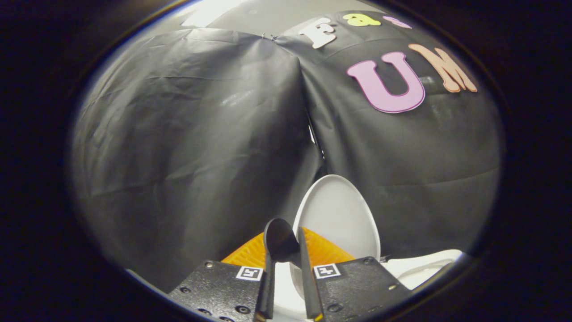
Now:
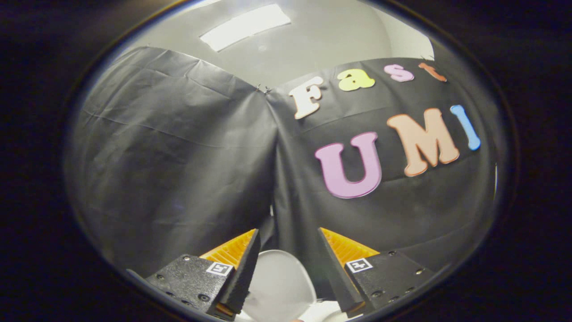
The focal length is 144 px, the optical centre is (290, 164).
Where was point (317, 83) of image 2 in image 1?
[325, 22]
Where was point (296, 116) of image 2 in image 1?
[313, 46]
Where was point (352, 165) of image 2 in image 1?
[391, 79]
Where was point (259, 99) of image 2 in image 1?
[268, 43]
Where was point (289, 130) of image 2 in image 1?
[310, 60]
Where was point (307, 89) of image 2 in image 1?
[317, 27]
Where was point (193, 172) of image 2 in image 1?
[211, 104]
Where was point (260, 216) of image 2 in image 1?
[301, 146]
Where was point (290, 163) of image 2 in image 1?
[322, 85]
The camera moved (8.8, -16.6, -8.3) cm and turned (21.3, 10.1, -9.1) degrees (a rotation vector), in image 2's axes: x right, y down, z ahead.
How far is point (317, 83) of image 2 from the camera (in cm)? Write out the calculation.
In image 1: (325, 22)
Lens distortion: too large to triangulate
Depth by eye: about 89.8 cm
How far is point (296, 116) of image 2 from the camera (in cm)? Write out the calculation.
In image 1: (313, 46)
Lens distortion: too large to triangulate
Depth by eye: about 90.3 cm
